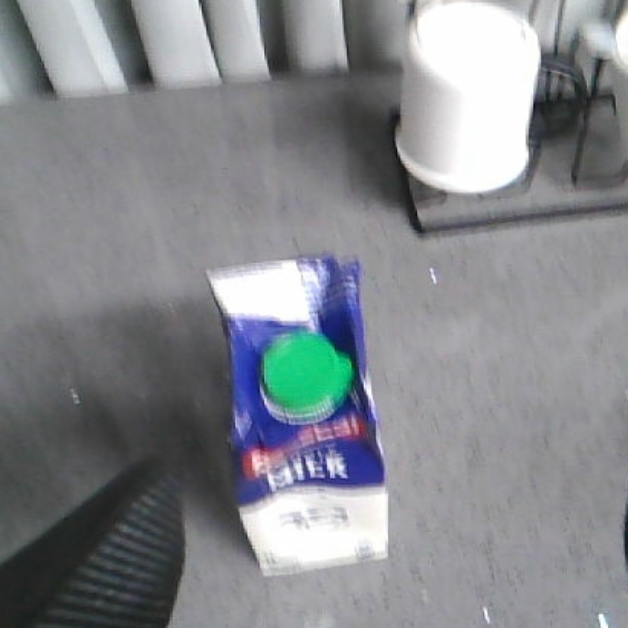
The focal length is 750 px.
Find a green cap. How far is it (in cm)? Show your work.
Position in the image: (306, 375)
Edge pixels: (262, 375), (352, 375)
Size in the image = 352 - 262 = 90 px
True size ≈ 3.6 cm
Distance = focal length × true size / size in the image = 750 × 3.6 / 90 = 30.0 cm
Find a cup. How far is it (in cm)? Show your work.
Position in the image: (472, 57)
Edge pixels: (456, 192), (478, 2)
Size in the image = √((478 - 456)² + (192 - 2)²) = 191 px
True size ≈ 12.6 cm
Distance = focal length × true size / size in the image = 750 × 12.6 / 191 = 49.5 cm
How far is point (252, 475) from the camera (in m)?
0.32
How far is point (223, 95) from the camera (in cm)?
67.8
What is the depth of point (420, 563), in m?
0.45
